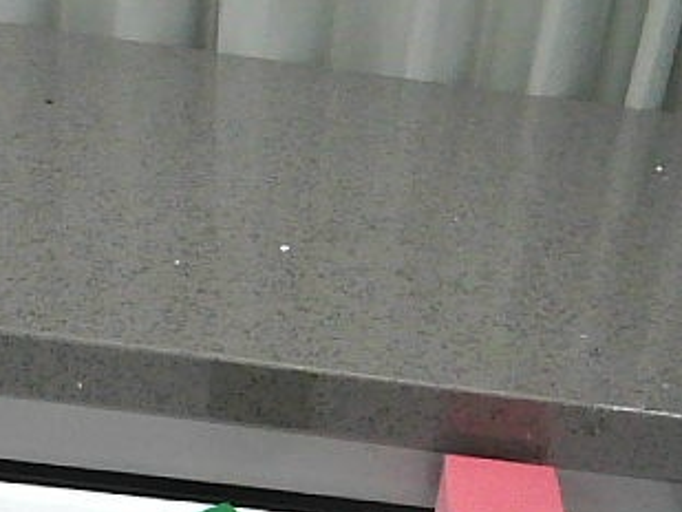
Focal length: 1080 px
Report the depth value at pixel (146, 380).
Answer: It's 58.3 centimeters away.
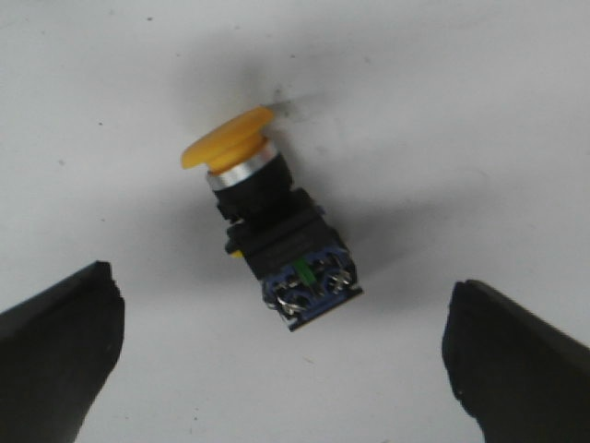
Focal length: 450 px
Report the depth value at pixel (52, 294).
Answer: It's 7.7 centimeters away.
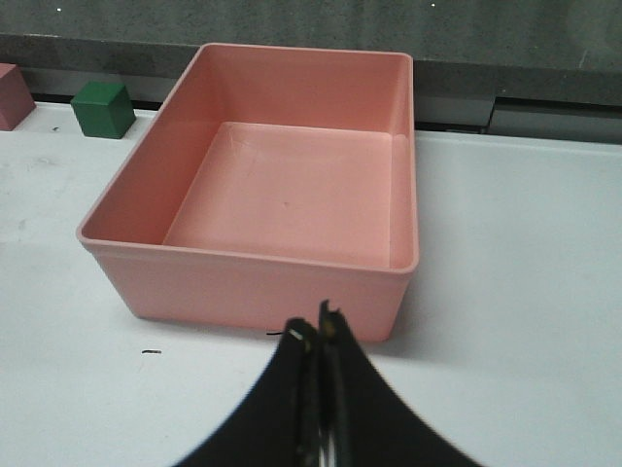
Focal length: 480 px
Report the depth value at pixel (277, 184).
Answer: It's 52.6 centimeters away.
